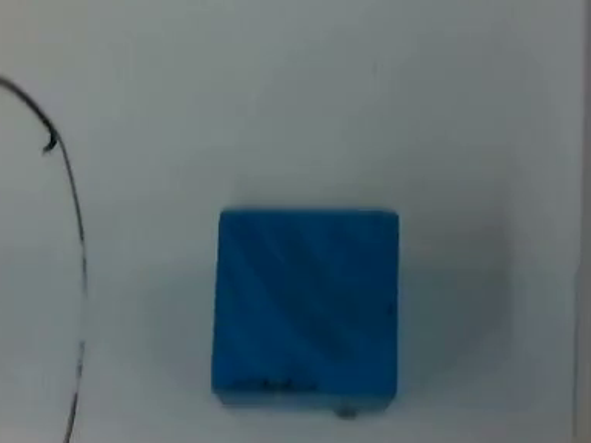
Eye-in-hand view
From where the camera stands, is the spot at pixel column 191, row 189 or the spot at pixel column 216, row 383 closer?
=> The spot at pixel column 216, row 383 is the nearer one.
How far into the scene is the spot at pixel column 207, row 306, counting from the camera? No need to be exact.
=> 0.29 metres.
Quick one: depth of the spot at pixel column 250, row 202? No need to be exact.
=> About 0.30 metres.
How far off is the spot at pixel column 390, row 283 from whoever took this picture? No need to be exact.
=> The camera is 0.24 metres from the spot at pixel column 390, row 283.
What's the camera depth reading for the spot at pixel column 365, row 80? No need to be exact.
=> Around 0.31 metres.
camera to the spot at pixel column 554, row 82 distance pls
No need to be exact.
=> Depth: 0.31 metres.
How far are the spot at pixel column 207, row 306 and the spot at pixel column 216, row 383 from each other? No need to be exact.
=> Roughly 0.06 metres.
